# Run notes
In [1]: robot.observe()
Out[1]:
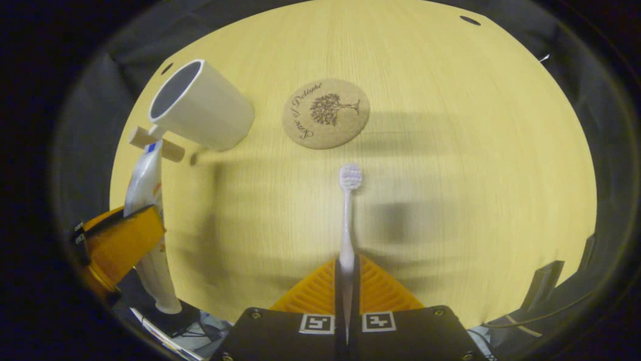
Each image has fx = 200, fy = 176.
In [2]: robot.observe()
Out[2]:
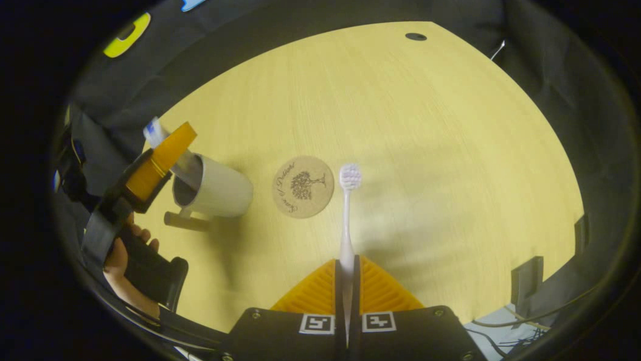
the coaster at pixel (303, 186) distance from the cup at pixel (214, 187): 11.2 centimetres
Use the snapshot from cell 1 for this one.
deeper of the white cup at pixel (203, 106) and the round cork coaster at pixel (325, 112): the round cork coaster
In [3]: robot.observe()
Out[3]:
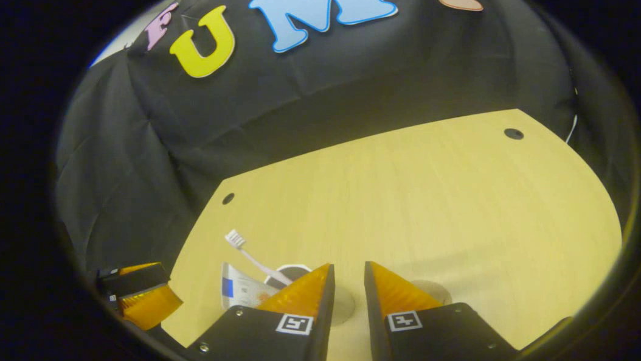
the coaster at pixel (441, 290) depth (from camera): 15.7 centimetres
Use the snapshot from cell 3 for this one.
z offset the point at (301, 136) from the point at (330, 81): 16.1 centimetres
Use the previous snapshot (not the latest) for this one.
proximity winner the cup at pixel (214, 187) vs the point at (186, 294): the cup at pixel (214, 187)
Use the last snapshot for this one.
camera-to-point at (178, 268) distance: 48.6 centimetres
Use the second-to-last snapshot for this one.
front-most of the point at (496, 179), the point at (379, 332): the point at (379, 332)
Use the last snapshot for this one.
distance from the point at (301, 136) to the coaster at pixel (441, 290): 61.7 centimetres
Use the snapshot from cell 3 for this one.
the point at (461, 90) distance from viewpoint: 39.6 centimetres
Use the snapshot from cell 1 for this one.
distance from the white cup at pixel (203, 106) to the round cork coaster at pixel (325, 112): 11.2 centimetres
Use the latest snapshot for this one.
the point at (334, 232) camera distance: 31.6 centimetres
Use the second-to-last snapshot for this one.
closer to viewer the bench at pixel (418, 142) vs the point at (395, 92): the bench at pixel (418, 142)
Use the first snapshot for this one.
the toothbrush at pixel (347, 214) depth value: 15.2 centimetres
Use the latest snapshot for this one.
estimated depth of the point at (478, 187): 23.9 centimetres
